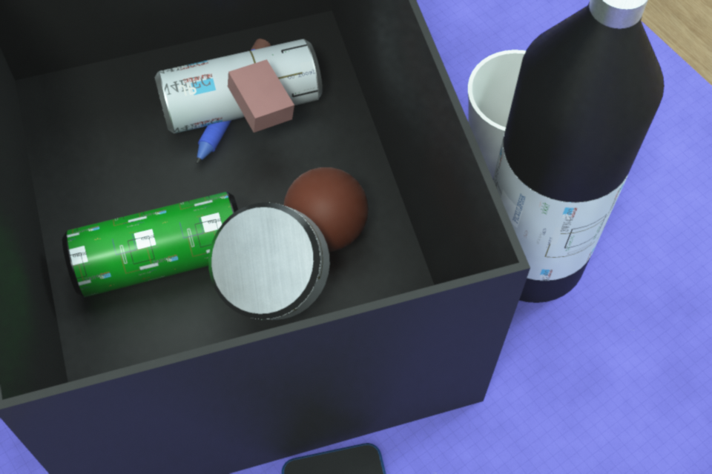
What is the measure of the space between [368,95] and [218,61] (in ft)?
0.428

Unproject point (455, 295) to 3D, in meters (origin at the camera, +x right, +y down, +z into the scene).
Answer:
(0.057, 0.033, 0.589)

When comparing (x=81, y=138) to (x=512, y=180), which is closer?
(x=512, y=180)

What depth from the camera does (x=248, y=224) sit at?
29.64 inches

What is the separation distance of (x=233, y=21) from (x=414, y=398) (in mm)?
398

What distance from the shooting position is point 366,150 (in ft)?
2.896

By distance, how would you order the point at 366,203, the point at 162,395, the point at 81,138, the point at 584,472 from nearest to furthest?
the point at 162,395 < the point at 584,472 < the point at 366,203 < the point at 81,138

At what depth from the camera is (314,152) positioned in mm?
881

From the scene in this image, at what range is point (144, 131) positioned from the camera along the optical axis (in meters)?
0.889

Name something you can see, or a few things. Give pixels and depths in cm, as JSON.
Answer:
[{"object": "can", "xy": [211, 92], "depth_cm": 85.1}, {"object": "block", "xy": [260, 95], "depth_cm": 82.2}]

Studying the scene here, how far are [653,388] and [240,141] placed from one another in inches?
15.41

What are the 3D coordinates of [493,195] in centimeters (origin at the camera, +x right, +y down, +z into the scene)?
(8.1, -2.5, 60.9)

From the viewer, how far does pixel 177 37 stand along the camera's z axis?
927mm

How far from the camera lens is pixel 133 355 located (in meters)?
0.790

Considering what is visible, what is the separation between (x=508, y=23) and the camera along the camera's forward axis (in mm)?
956

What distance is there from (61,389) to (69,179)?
0.352 m

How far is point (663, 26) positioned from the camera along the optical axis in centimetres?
203.1

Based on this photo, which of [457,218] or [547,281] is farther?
[547,281]
